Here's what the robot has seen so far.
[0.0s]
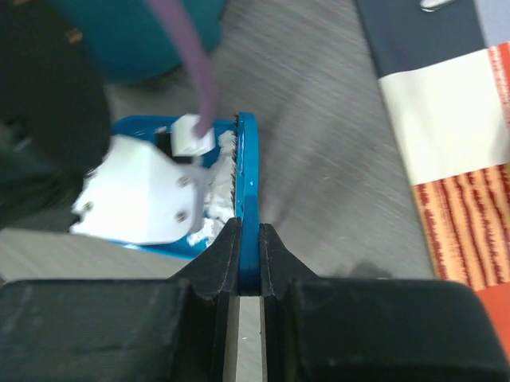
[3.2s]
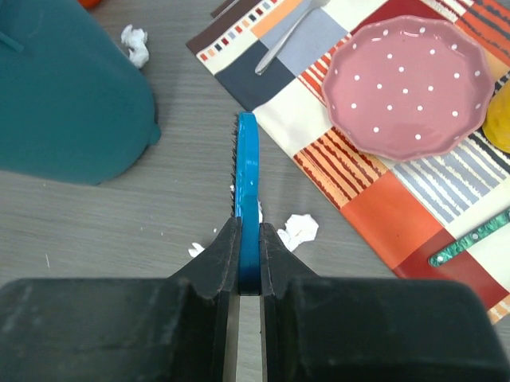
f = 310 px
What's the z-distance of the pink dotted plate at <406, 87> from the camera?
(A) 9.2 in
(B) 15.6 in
(B)
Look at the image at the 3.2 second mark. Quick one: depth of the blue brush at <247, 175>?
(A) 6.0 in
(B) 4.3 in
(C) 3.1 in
(A)
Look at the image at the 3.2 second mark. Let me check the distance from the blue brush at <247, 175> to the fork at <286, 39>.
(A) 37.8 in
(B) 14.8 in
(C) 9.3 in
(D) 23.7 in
(B)
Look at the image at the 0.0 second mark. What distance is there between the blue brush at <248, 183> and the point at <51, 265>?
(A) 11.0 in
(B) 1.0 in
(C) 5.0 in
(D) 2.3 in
(A)
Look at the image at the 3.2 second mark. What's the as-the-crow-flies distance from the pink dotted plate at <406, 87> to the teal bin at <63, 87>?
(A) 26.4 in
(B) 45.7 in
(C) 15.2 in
(C)
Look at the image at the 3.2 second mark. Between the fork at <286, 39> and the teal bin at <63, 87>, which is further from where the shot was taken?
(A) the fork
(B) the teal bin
(A)
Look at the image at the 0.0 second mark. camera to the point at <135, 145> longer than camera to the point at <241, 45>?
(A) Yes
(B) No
(B)
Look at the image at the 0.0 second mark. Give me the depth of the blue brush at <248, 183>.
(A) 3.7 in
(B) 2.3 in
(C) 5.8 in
(C)
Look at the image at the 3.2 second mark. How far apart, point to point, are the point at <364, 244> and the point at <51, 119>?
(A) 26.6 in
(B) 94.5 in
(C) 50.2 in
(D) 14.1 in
(D)
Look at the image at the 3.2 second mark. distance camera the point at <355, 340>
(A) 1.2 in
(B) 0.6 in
(A)
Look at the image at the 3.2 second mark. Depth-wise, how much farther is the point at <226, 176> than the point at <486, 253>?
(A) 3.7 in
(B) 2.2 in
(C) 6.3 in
(A)
